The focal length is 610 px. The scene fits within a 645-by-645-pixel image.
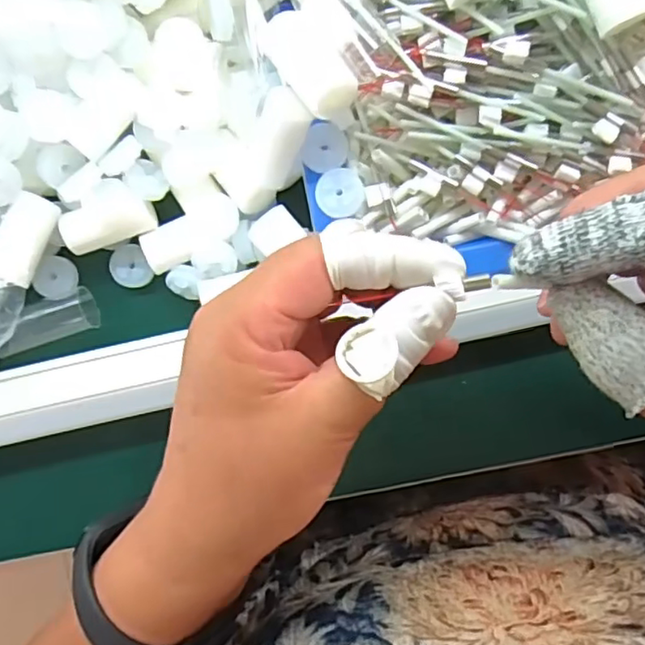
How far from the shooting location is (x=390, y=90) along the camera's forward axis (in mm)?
251

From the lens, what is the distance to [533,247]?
0.19 m

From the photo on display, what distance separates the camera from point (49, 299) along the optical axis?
1.000 ft

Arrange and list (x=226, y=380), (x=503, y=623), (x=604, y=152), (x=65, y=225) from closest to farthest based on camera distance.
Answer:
(x=226, y=380), (x=503, y=623), (x=604, y=152), (x=65, y=225)

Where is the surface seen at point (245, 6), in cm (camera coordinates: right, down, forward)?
(-3.2, -13.2, 26.0)

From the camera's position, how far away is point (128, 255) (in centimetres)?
30.3

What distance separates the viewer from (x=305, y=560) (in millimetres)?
331

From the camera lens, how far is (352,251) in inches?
7.68

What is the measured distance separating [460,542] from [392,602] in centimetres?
8.1

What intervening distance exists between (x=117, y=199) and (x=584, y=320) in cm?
20.5

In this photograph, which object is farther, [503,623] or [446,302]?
[503,623]

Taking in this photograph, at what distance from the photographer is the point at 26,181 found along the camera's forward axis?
27.6 cm

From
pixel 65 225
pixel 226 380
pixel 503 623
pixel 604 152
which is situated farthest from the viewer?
pixel 65 225

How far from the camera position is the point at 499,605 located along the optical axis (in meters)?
0.22

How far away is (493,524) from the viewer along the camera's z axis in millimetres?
305

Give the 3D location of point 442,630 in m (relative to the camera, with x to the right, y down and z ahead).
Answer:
(0.044, 0.113, 0.218)

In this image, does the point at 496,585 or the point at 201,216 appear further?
the point at 201,216

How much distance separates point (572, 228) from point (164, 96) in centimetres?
18.3

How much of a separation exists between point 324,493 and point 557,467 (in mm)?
209

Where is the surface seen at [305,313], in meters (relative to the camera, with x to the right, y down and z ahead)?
(-0.005, -0.003, 0.195)

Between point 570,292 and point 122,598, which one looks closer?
point 570,292

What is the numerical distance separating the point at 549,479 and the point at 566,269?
0.20 m

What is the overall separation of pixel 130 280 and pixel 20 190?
0.06 metres
